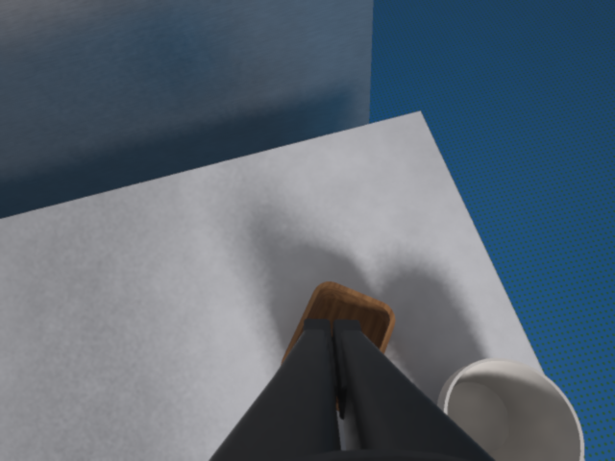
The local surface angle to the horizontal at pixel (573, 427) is 87°.
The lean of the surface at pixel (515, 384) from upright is 11°.
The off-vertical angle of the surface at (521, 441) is 16°.
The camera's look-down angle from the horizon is 64°.
